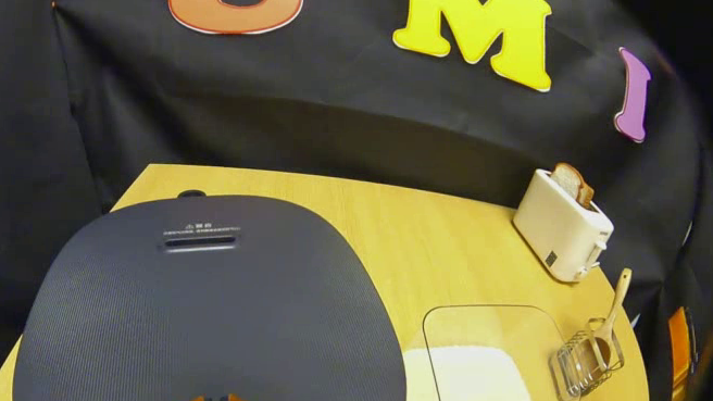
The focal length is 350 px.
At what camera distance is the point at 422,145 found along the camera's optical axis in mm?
683

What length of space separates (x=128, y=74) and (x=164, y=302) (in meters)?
0.678

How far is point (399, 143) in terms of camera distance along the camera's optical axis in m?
0.685

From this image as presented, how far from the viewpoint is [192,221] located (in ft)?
0.658

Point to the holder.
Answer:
(587, 359)

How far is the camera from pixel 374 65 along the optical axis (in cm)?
60.6

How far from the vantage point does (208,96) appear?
0.616 meters

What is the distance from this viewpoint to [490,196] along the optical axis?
29.82 inches

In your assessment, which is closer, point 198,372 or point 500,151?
point 198,372

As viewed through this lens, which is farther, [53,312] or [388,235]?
[388,235]

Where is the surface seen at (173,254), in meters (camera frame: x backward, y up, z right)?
(-0.173, -0.034, -0.104)

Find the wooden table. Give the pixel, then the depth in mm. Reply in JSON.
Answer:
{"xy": [420, 230], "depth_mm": 613}

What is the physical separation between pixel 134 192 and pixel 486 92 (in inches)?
28.32

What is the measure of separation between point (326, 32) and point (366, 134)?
0.772 ft

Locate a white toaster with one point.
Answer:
[560, 223]

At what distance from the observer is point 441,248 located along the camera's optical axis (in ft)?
1.895

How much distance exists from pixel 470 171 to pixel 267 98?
1.432 feet

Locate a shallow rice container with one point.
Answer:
(474,383)

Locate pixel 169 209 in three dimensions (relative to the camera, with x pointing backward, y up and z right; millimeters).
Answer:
(-205, -4, -123)

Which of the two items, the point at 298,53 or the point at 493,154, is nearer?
the point at 298,53

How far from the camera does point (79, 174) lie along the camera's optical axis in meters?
0.662
